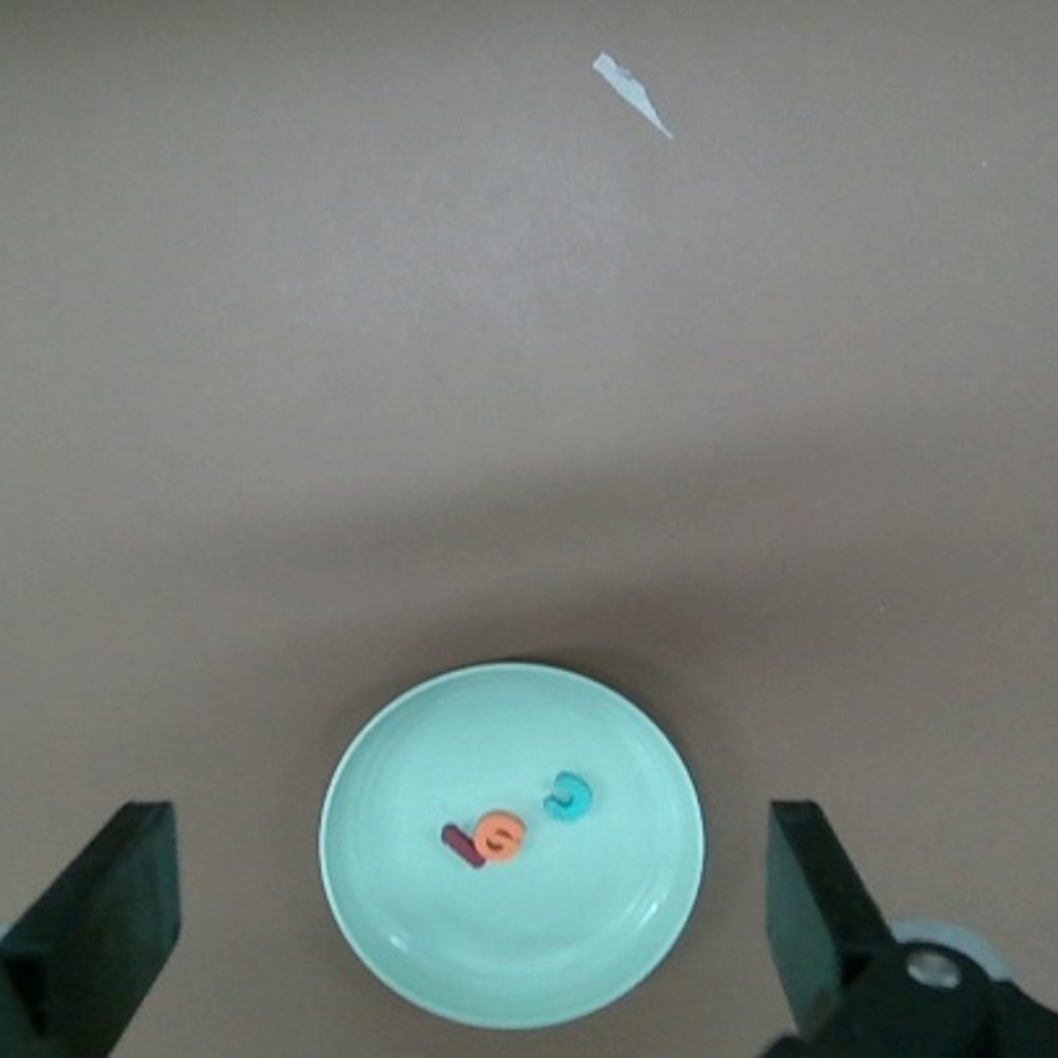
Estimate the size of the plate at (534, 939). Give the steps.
Actual size: about 19.6 cm
Edge pixels: (380, 978), (644, 714)
Size in the image = sqrt((644 - 380)^2 + (978 - 714)^2) = 373 px
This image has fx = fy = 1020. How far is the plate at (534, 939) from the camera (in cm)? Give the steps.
Distance from the camera = focal length * actual size / size in the image = 1020 * 19.6 / 373 = 53.6 cm
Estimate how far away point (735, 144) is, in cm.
50.6
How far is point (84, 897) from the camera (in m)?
0.121
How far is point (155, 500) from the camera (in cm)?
52.2
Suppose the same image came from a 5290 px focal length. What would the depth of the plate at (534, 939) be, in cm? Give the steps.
Distance from the camera = focal length * actual size / size in the image = 5290 * 19.6 / 373 = 278.0 cm
